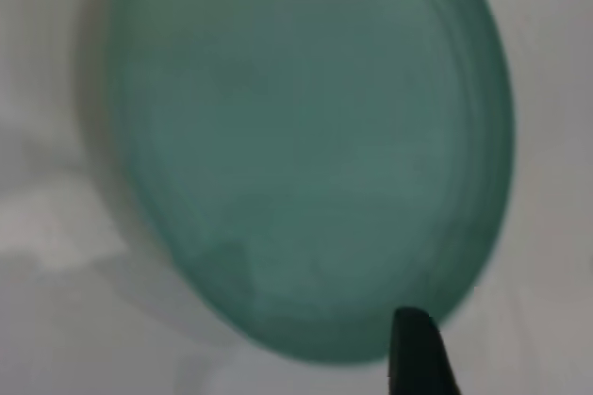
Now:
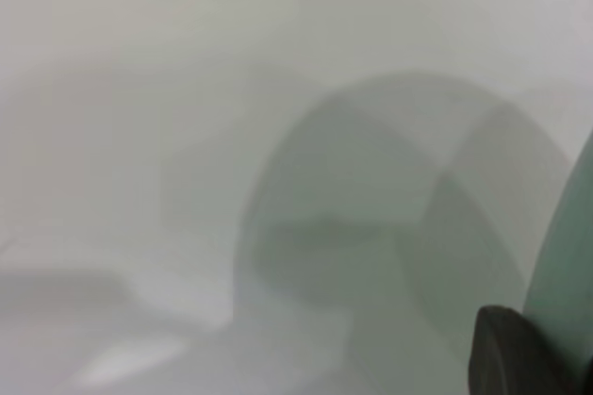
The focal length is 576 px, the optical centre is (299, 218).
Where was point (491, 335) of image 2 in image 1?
on the gripper
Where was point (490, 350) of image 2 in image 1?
on the gripper
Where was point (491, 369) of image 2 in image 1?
on the gripper
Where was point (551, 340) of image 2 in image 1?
on the gripper
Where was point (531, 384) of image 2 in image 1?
on the gripper
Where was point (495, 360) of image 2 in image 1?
on the gripper
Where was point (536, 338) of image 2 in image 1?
on the gripper
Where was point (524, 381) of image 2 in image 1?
on the gripper
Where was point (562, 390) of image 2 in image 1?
on the gripper
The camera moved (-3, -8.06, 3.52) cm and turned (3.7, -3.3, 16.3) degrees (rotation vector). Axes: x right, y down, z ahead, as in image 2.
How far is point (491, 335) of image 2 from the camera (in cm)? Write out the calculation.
Match in image 1: it moves with the camera, so can't triangulate
Estimated depth ≈ 11.3 cm
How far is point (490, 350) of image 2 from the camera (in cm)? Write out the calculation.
Match in image 1: it moves with the camera, so can't triangulate
Estimated depth ≈ 10.9 cm
